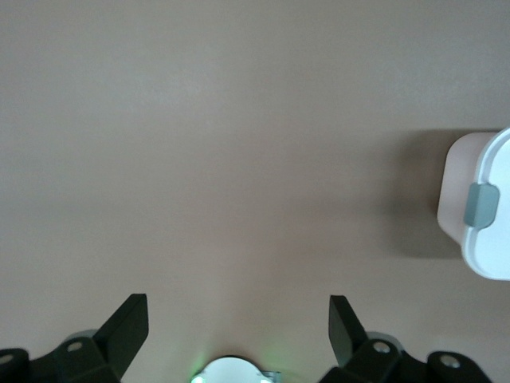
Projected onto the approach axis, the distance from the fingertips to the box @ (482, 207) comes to 0.275 m.
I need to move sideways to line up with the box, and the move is 0.330 m to the right.
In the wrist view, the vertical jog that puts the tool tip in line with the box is 0.021 m up.
